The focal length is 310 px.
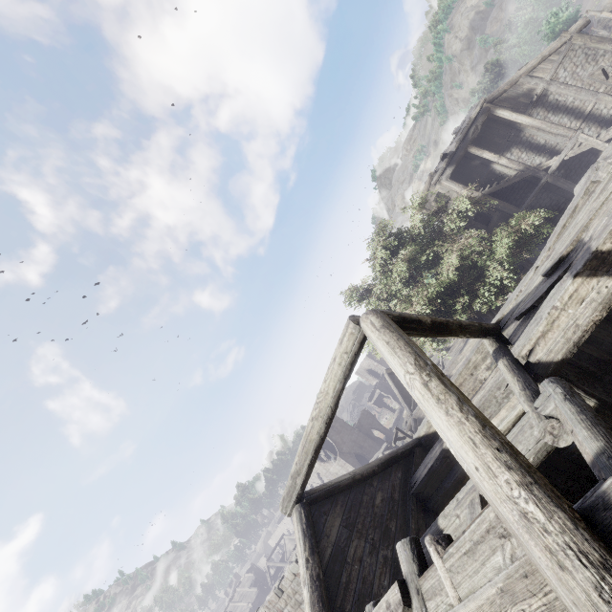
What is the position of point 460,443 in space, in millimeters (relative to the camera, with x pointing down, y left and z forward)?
(1256, -1414, 2801)

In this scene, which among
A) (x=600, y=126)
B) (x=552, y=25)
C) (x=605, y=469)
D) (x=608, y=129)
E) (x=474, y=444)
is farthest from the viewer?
(x=552, y=25)

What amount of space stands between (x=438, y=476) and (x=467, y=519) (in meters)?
2.63

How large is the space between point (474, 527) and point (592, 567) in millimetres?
1241

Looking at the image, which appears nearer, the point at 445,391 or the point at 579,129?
the point at 445,391

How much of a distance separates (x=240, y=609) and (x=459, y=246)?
66.2 m

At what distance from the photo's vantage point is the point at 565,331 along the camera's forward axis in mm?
5953

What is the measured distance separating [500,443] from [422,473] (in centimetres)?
623

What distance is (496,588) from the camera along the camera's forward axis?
8.35ft

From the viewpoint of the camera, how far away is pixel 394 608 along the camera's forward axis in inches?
129

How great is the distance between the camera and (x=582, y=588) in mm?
1804

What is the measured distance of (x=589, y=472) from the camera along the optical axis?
8.68 meters

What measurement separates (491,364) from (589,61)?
21.3 m

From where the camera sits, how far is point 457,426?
114 inches

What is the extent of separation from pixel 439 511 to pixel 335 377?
527 centimetres

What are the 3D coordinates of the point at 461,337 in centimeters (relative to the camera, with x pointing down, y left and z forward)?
(71, -356, 701)

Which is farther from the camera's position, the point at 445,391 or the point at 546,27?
the point at 546,27

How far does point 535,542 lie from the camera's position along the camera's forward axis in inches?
81.7

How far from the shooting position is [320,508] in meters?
6.97

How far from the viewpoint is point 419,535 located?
6.96m

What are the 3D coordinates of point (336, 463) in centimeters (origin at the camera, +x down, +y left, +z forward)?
(2235, -428, 4347)

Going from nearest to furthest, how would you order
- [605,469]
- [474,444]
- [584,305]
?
[474,444]
[605,469]
[584,305]

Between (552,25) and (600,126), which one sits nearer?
(600,126)
